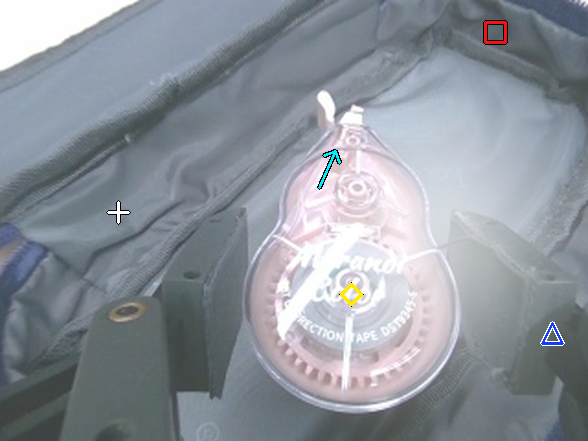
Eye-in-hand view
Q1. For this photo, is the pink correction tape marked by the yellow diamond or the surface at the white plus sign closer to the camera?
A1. Closer: the pink correction tape marked by the yellow diamond

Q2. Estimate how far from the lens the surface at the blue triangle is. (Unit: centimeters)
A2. That's 7.0 centimeters.

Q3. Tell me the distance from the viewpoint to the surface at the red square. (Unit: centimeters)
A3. It's 16.4 centimeters away.

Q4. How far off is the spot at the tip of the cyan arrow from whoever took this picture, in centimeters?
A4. 9.6 centimeters from the camera.

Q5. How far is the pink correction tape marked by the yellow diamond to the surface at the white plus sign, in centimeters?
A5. That's roughly 9.4 centimeters.

